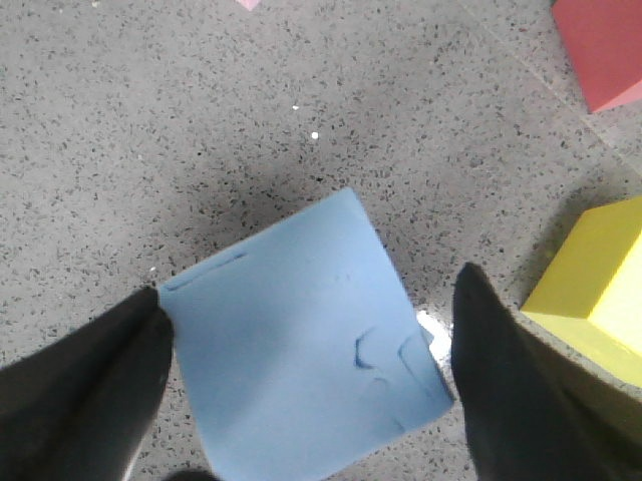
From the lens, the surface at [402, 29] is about 25.8 cm away.
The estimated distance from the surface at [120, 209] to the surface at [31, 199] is 4.5 cm.
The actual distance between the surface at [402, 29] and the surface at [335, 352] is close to 19.6 cm.
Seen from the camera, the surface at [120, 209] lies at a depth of 24.6 cm.
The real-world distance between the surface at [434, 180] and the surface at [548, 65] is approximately 8.4 cm.
